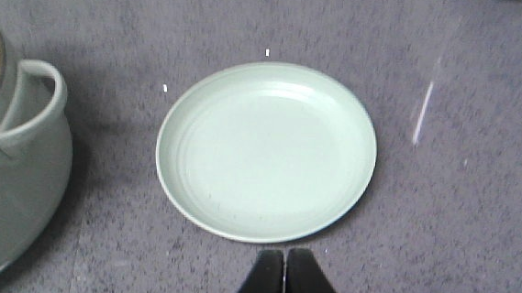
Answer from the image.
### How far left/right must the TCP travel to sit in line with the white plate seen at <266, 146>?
1.6 cm left

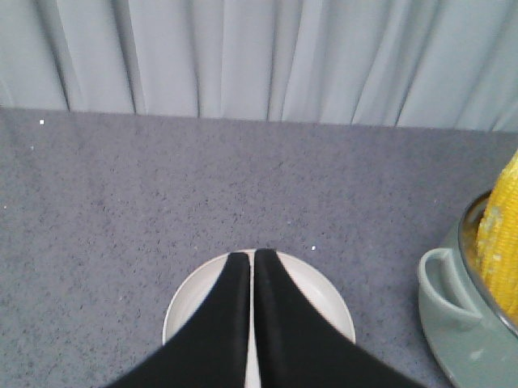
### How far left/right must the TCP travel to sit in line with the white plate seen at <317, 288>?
8.2 cm right

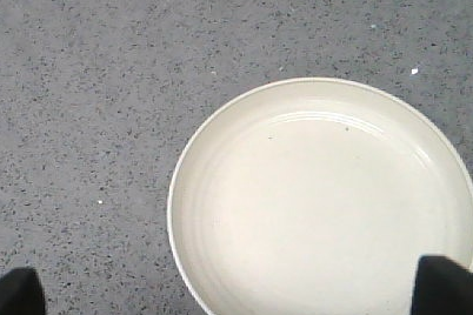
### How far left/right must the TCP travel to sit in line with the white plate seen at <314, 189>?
6.4 cm right

